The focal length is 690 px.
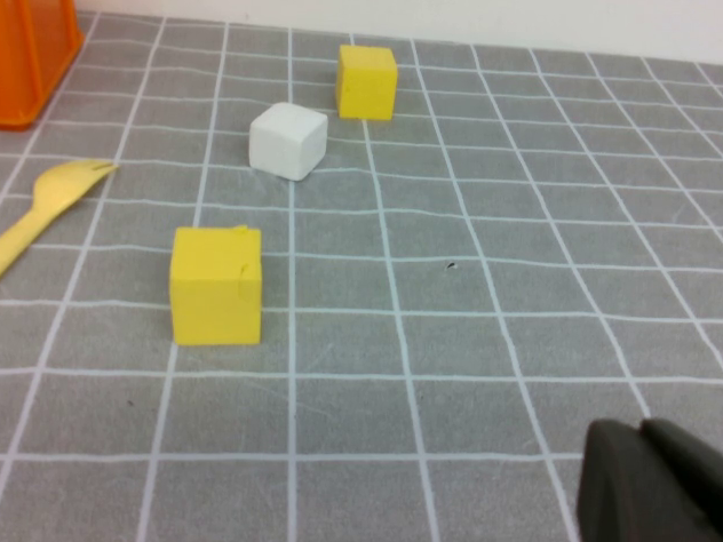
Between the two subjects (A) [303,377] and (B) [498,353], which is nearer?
(A) [303,377]

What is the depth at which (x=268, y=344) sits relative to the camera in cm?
28.6

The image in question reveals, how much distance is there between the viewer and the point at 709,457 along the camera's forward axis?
99 mm

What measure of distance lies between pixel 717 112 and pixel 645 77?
63 mm

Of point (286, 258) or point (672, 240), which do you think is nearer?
point (286, 258)

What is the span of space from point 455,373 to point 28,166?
0.809 ft

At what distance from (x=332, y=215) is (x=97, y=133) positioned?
0.147 metres

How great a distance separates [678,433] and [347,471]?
0.503 ft

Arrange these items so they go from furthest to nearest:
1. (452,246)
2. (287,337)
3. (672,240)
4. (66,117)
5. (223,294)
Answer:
(66,117) > (672,240) > (452,246) > (287,337) > (223,294)

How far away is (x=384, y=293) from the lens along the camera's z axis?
319mm

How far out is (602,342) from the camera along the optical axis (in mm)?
310

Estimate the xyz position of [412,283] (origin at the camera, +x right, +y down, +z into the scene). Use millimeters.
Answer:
(24, 6, 327)

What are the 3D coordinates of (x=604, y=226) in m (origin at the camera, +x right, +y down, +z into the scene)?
(0.133, -0.024, 0.382)

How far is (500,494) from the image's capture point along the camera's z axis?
24.4cm

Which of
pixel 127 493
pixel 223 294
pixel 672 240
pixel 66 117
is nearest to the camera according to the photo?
pixel 127 493

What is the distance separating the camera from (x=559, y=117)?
480 mm

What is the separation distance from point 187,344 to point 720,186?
33.5cm

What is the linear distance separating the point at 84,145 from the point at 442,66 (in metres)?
0.267

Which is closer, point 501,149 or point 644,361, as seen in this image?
point 644,361

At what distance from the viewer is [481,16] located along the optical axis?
0.554 m

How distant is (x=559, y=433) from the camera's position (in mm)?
267

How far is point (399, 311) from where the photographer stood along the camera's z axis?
1.019 feet

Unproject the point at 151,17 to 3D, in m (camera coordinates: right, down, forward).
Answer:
(-0.158, -0.191, 0.530)
